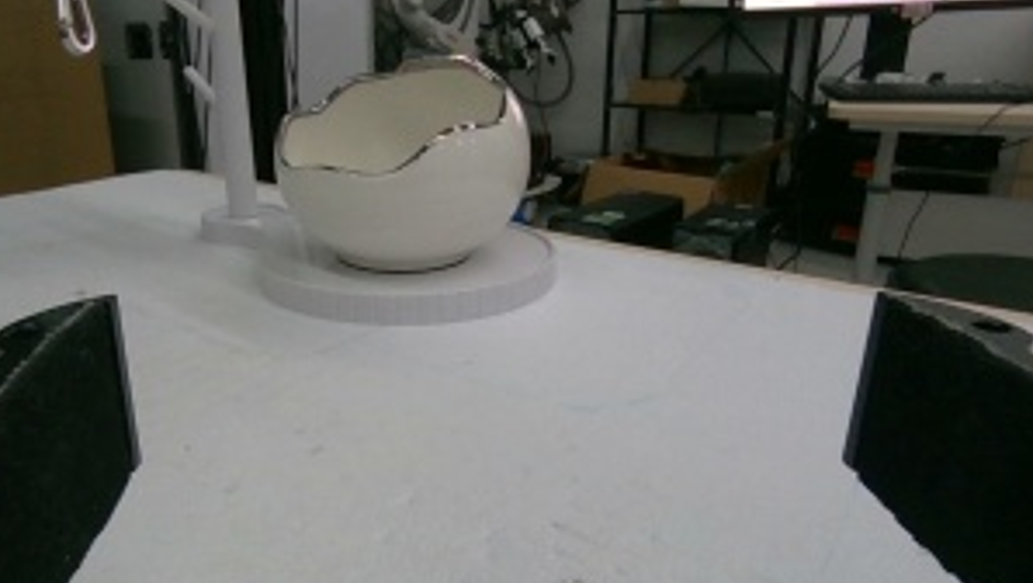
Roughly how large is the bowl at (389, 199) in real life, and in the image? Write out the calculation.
Physical size ≈ 12.2 cm
Opposite edges: (290, 207), (525, 133)
Apparent size = √((525 − 290)² + (207 − 133)²) = 246 px
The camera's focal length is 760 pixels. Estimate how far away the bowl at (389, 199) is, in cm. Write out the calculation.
Depth = focal length × physical size / apparent size = 760 × 12.2 / 246 = 37.7 cm
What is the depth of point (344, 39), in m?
1.721
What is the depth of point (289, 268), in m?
0.401
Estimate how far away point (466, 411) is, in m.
0.273
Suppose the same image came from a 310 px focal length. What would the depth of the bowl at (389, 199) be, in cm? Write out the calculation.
Depth = focal length × physical size / apparent size = 310 × 12.2 / 246 = 15.4 cm
